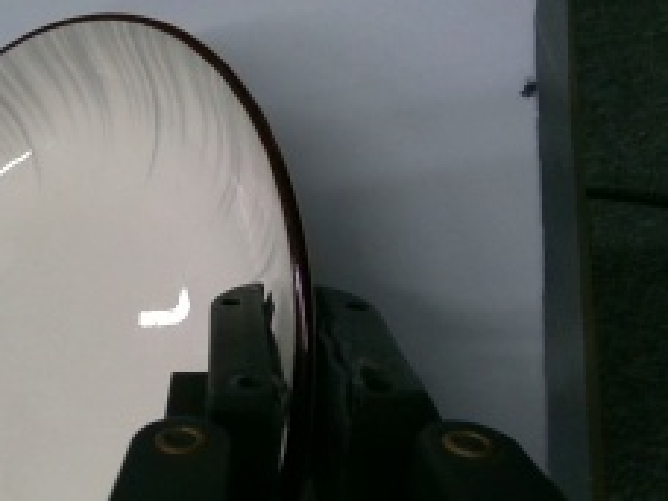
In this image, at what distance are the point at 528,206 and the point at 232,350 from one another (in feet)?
0.19

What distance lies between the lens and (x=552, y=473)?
9.7cm

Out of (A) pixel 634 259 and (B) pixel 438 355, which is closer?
(B) pixel 438 355

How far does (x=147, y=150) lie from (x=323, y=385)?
0.08 m

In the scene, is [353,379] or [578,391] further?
[578,391]

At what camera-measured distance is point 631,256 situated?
2.399 feet

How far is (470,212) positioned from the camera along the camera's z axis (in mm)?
115

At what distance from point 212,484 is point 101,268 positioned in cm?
10.3

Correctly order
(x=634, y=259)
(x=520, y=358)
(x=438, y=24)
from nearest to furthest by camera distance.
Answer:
(x=520, y=358) < (x=438, y=24) < (x=634, y=259)

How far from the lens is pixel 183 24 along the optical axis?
16.8 centimetres

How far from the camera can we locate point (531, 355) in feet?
0.34

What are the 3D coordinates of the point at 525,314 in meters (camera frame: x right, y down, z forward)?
(0.029, 0.010, 0.105)

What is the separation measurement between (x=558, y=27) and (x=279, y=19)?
60mm

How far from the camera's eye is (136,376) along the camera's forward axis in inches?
4.93

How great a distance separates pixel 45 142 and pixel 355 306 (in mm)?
110

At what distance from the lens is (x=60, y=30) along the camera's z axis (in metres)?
0.14

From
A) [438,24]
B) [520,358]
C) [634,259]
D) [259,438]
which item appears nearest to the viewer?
[259,438]

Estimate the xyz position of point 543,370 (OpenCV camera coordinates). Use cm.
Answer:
(3.1, 1.8, 10.2)

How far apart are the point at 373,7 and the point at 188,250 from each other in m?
0.06

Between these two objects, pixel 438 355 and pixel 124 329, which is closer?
pixel 438 355

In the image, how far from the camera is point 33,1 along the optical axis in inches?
8.35

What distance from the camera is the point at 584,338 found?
0.11 metres

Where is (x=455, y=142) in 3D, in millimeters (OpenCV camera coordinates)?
(21, -19, 120)
